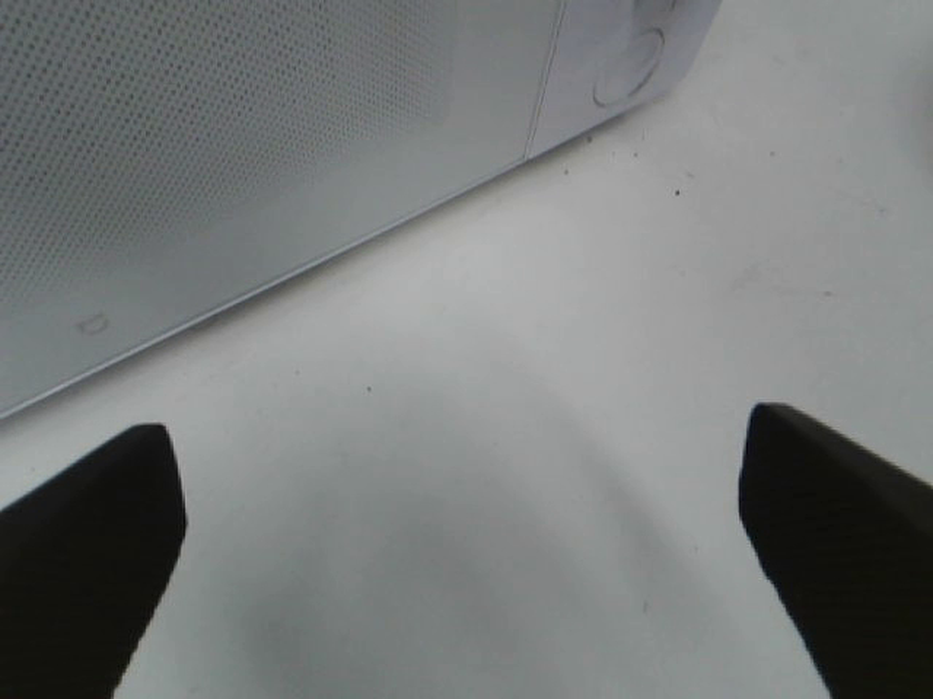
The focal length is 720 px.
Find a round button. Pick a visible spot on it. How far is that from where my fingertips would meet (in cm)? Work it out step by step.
Where the fingertips would meet: at (463, 506), depth: about 12.1 cm
Round button: at (627, 72), depth: about 30.5 cm
Forward = object depth - fingertip depth = 30.5 - 12.1 = 18.4 cm
Right of the fingertips: about 6.9 cm
Down from the fingertips: about -13.5 cm
Straight-line distance = sqrt(forward^2 + right^2 + down^2) = sqrt(18.4^2 + 6.9^2 + (-13.5)^2) = 23.8 cm
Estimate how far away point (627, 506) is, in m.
0.253
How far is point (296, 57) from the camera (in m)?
0.191
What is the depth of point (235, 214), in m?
0.223
